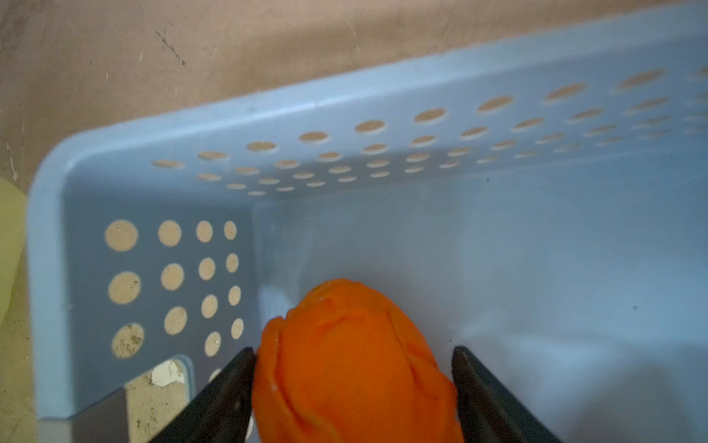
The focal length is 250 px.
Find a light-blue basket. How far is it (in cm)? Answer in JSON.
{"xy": [490, 179], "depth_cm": 12.3}
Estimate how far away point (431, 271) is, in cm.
12.8
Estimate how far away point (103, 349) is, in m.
0.068
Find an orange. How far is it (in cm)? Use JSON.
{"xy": [350, 382], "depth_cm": 7.4}
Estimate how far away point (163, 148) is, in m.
0.063
